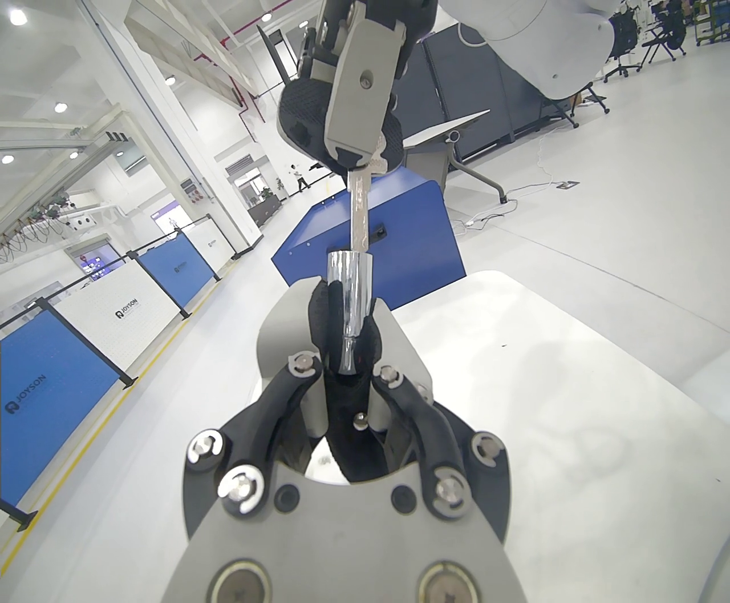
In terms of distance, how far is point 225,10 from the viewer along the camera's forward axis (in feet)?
15.413

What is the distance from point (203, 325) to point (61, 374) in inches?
55.24

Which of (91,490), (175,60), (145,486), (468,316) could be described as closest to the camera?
(468,316)

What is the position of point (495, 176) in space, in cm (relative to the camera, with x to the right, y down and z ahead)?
(160.0, -141.1, 290.8)

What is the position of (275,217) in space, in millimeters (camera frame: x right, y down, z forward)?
(-2008, -2420, 7393)

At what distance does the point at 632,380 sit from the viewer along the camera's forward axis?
284mm

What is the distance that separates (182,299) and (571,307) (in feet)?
15.545

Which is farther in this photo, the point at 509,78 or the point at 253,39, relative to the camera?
the point at 253,39

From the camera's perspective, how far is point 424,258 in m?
0.625

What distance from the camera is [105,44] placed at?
349.6 cm

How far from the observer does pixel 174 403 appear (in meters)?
2.087

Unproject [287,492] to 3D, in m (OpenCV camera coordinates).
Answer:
(-0.014, 0.042, 0.061)

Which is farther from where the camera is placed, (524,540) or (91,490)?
(91,490)

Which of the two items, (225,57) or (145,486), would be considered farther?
(225,57)

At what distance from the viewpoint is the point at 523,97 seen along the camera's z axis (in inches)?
136.59

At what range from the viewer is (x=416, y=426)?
73 millimetres

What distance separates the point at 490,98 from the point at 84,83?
6.080 m

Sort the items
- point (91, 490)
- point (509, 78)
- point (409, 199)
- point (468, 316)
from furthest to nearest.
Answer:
point (509, 78), point (91, 490), point (409, 199), point (468, 316)

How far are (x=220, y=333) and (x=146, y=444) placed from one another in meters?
1.269

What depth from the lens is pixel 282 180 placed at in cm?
725.9

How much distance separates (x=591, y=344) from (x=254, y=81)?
28.273 feet

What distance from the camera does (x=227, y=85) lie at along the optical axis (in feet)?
20.678

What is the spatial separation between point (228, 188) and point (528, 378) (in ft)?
22.259
